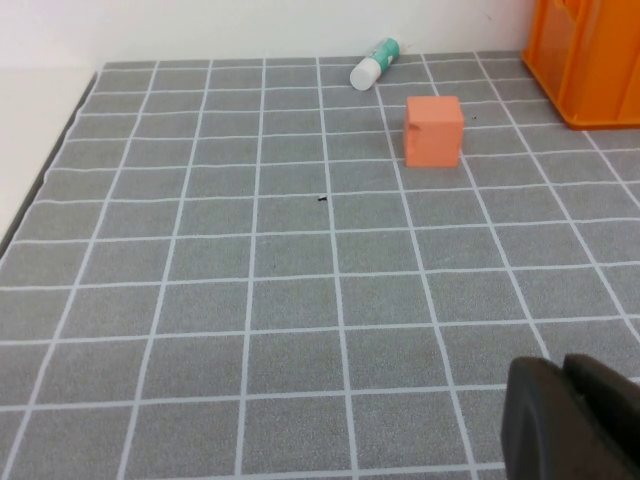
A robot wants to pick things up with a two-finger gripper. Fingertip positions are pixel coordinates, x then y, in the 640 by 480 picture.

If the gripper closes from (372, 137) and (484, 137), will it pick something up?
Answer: Yes

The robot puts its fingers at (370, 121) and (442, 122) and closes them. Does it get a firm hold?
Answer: No

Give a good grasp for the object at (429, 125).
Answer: [[388, 143], [471, 145]]

